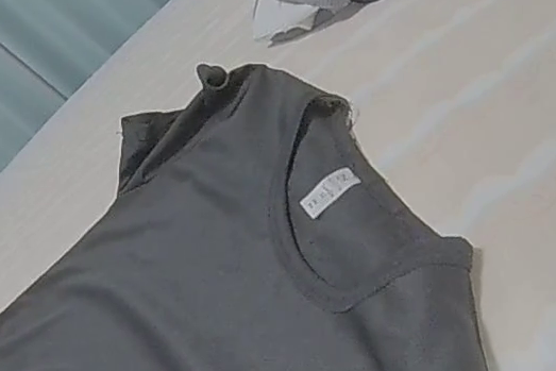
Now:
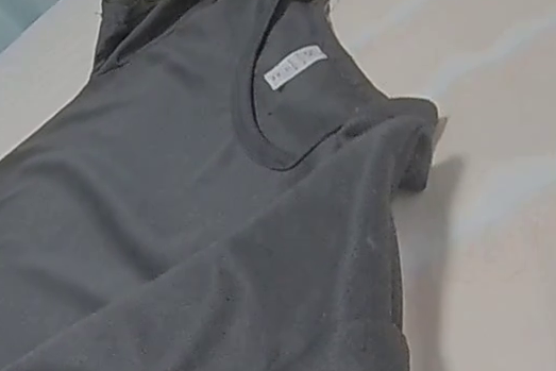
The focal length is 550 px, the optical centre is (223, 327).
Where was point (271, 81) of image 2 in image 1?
[308, 208]
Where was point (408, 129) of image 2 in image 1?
[464, 281]
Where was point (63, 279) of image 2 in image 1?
out of view
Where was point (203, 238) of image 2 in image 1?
out of view
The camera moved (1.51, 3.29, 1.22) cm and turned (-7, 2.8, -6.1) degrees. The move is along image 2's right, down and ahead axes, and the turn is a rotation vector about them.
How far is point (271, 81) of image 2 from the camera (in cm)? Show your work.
Match in image 1: (308, 208)
Lens distortion: too large to triangulate
Depth by eye ≈ 26.4 cm
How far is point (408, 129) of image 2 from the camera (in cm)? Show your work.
Match in image 1: (464, 281)
Lens distortion: too large to triangulate
Depth by eye ≈ 15.8 cm
